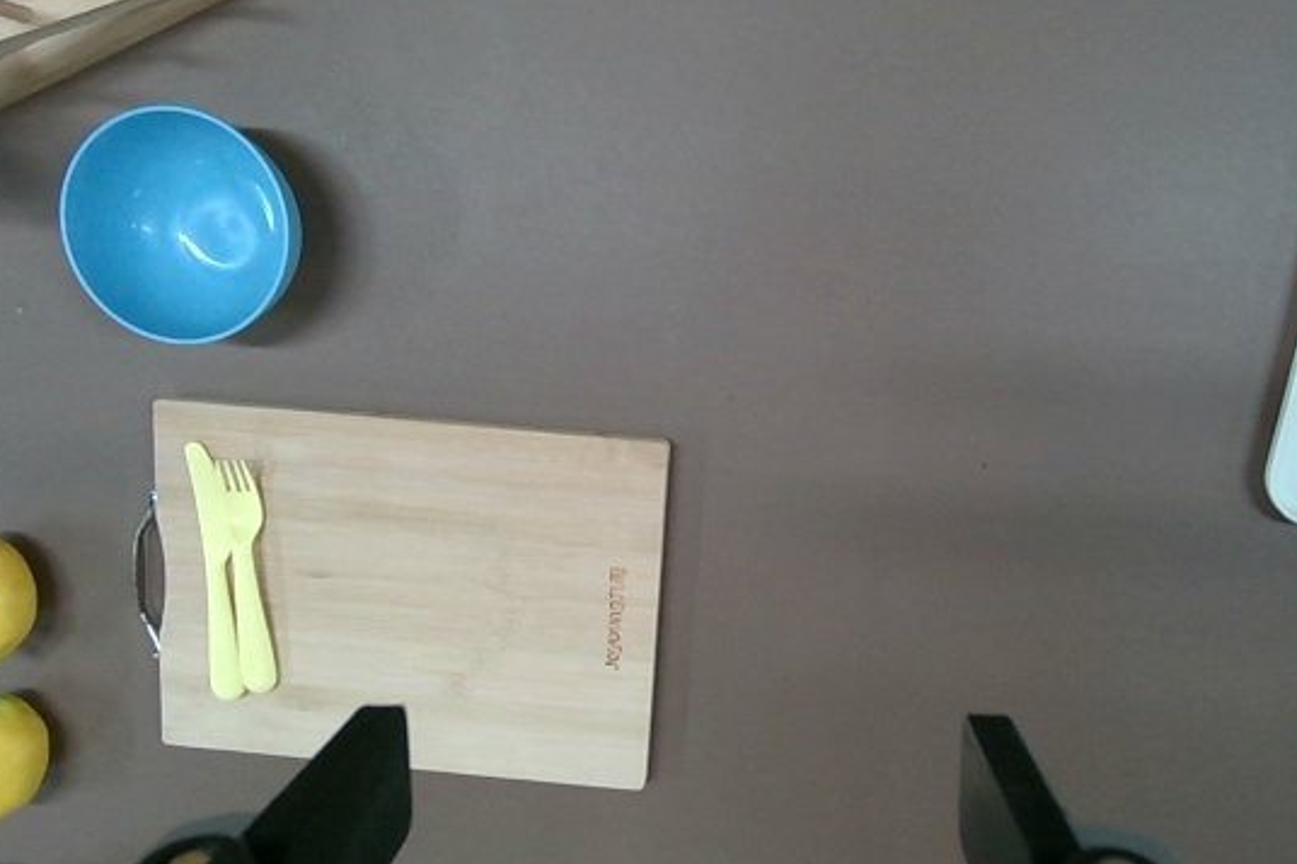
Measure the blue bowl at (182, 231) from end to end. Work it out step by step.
Physical size ≈ 13.2 cm
Edge pixels: (98, 304), (256, 146)
Size in pixels = sqrt((256 - 98)^2 + (304 - 146)^2) = 223 px
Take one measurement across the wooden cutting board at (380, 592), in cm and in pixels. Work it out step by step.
Physical size ≈ 32.6 cm
Edge pixels: (164, 575), (657, 614)
Size in pixels = sqrt((657 - 164)^2 + (614 - 575)^2) = 495 px
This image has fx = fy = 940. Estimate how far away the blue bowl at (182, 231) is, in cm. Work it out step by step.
Depth = focal length * physical size / size in pixels = 940 * 13.2 / 223 = 55.6 cm
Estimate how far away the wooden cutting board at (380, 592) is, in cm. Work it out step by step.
Depth = focal length * physical size / size in pixels = 940 * 32.6 / 495 = 61.9 cm
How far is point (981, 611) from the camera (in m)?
0.615
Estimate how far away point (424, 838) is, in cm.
64.8
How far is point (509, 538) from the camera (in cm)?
60.1
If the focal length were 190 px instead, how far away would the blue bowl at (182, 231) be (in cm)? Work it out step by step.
Depth = focal length * physical size / size in pixels = 190 * 13.2 / 223 = 11.2 cm
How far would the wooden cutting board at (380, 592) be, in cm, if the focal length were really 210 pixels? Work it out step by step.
Depth = focal length * physical size / size in pixels = 210 * 32.6 / 495 = 13.8 cm
